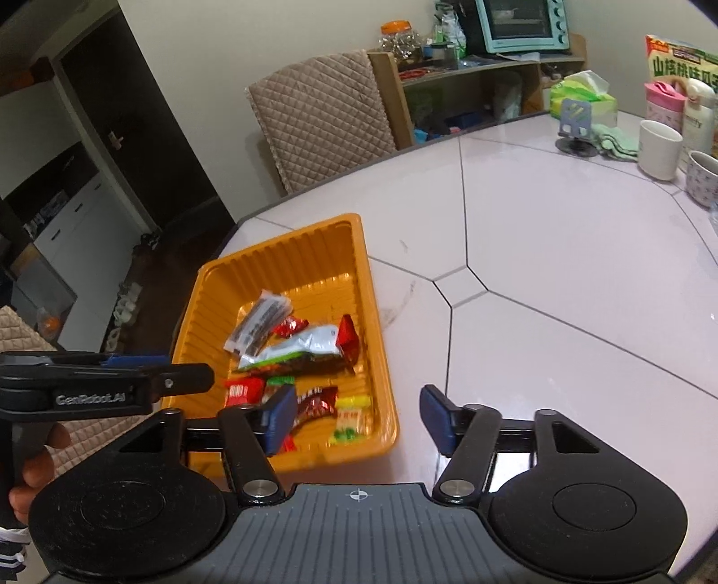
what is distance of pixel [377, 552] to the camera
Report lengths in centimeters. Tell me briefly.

About 4.2 centimeters.

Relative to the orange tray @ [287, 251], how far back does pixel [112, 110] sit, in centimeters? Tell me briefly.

Pixel [112, 110] is farther by 147.7 centimeters.

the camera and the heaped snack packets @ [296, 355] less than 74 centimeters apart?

Yes

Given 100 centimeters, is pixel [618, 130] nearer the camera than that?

Yes

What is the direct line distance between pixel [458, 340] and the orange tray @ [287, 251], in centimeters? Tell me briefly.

I'd say 21.9 centimeters.

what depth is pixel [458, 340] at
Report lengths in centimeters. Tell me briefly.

Approximately 30.8 centimeters.

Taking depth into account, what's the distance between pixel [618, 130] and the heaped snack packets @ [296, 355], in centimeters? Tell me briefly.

Looks like 70.3 centimeters.

